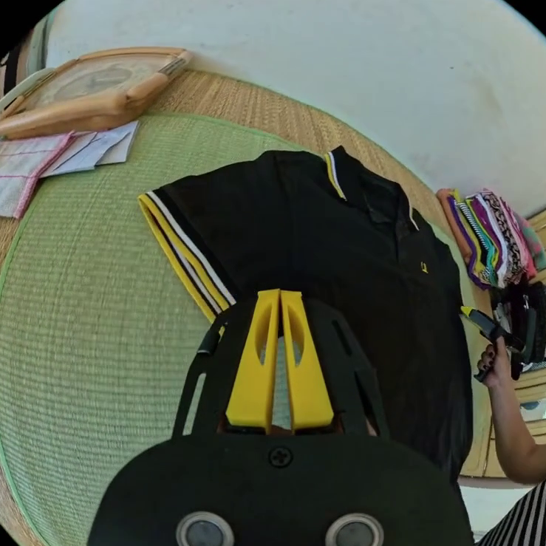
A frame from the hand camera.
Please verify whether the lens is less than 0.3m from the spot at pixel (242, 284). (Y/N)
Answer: Y
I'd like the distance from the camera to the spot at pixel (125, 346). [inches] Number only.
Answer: 5.2
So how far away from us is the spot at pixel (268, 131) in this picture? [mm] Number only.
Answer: 314
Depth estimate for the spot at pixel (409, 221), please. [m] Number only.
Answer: 0.394
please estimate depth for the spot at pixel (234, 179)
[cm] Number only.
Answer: 23.4
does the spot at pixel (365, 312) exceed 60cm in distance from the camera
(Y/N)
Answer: N
